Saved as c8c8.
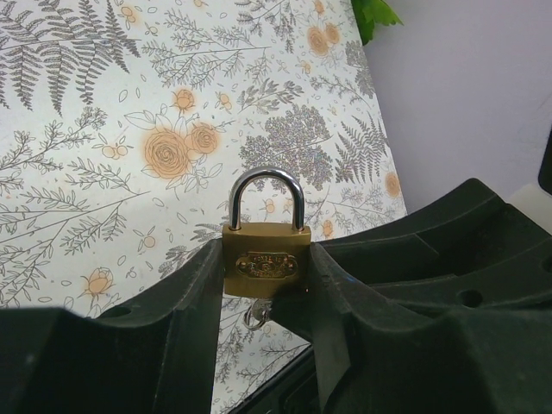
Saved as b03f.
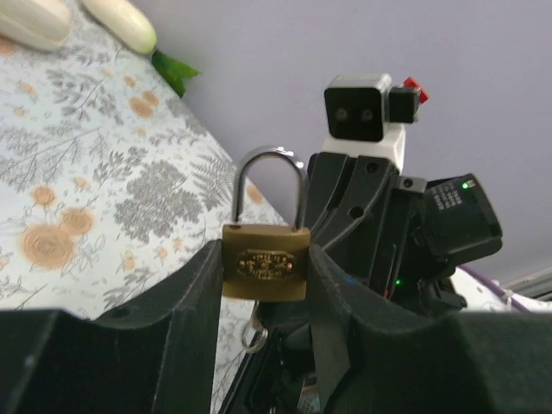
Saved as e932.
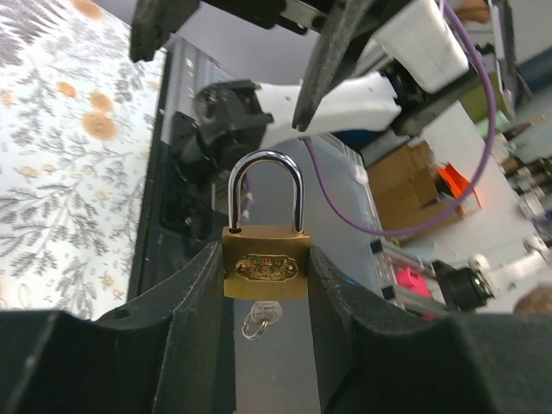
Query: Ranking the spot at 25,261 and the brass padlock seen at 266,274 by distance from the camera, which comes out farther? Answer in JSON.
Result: {"result": "spot at 25,261"}
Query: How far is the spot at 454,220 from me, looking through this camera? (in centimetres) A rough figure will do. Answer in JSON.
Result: {"result_cm": 194}
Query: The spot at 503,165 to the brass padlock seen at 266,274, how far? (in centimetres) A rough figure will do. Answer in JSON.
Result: {"result_cm": 235}
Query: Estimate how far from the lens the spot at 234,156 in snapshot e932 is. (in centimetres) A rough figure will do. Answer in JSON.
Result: {"result_cm": 38}
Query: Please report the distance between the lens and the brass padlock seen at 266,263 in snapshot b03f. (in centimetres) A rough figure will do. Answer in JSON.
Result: {"result_cm": 14}
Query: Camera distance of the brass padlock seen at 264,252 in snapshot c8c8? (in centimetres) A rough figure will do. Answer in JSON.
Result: {"result_cm": 14}
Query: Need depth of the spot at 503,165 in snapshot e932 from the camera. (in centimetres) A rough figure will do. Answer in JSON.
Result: {"result_cm": 201}
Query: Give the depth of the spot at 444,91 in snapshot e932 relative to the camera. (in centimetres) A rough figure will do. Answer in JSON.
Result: {"result_cm": 42}
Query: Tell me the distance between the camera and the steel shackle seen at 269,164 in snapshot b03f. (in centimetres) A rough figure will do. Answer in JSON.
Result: {"result_cm": 65}
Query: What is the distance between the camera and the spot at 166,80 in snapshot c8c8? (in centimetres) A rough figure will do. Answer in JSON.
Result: {"result_cm": 30}
